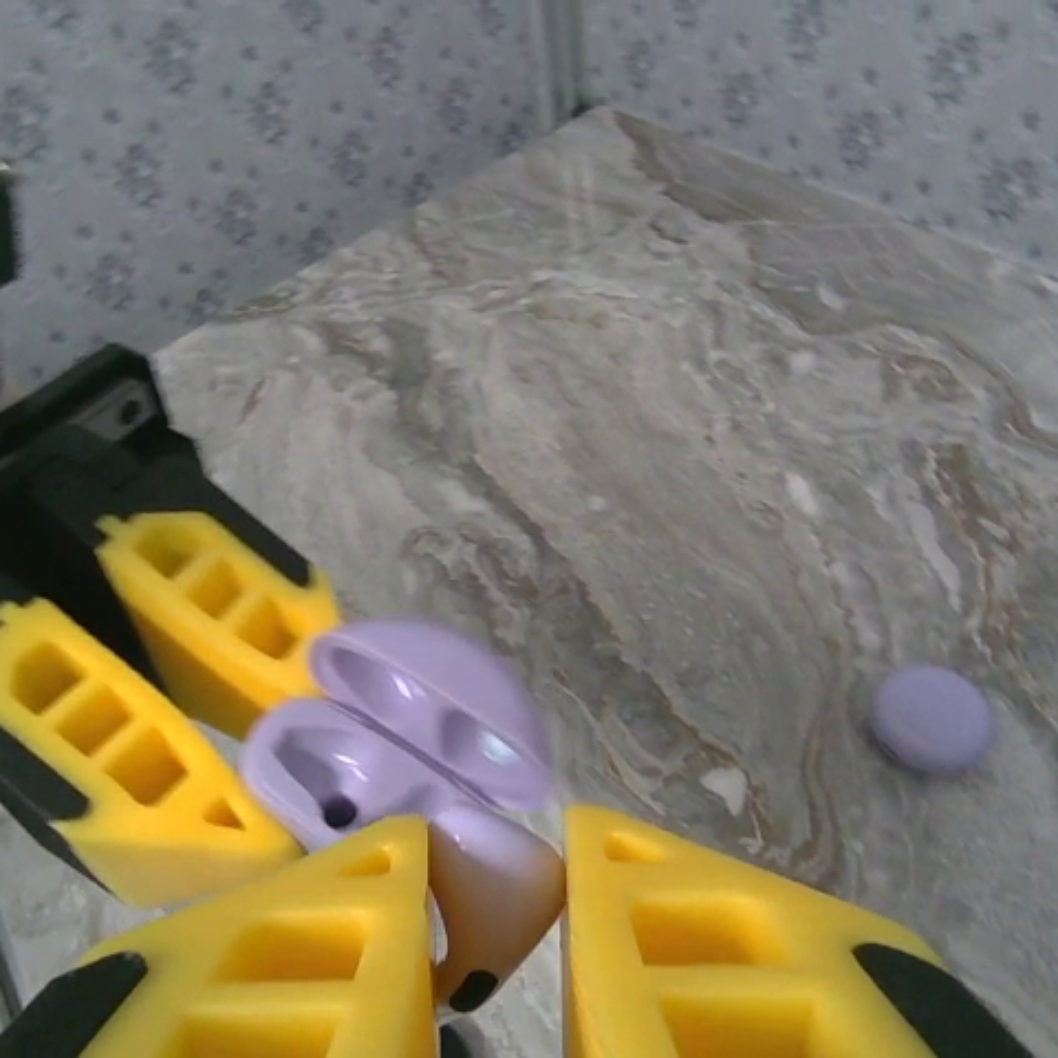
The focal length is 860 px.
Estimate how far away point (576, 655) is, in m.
0.437
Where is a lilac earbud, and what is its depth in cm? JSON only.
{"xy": [510, 902], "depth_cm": 8.6}
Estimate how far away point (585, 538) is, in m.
0.483
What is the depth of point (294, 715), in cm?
14.0
